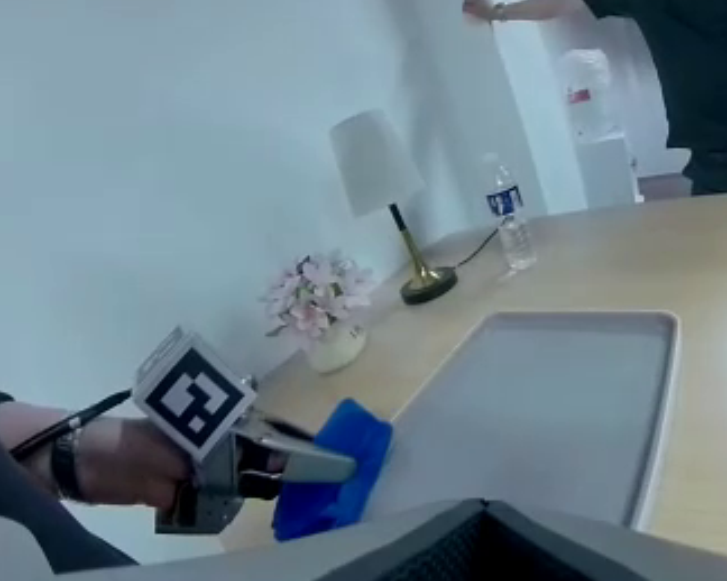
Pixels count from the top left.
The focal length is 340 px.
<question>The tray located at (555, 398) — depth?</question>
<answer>Around 10.9 in.</answer>
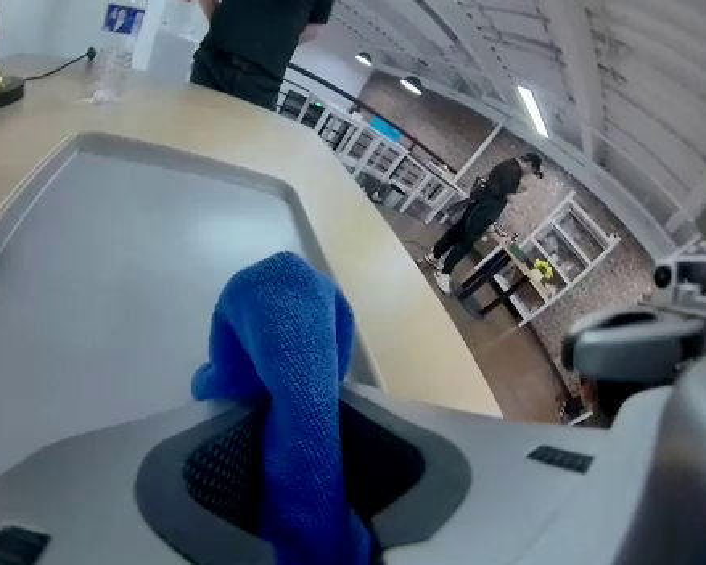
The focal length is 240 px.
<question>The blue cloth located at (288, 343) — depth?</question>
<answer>Around 3.5 in.</answer>
